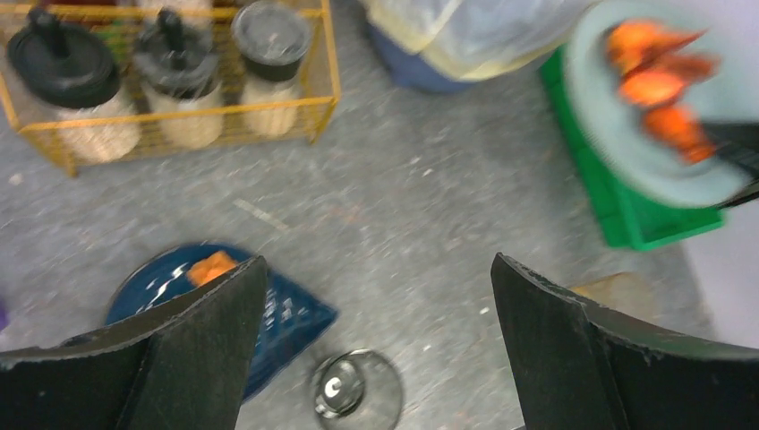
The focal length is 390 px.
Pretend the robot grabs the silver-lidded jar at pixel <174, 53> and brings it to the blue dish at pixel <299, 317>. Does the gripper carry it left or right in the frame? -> Right
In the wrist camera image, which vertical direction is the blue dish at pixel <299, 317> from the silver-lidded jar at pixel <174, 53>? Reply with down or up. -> Down
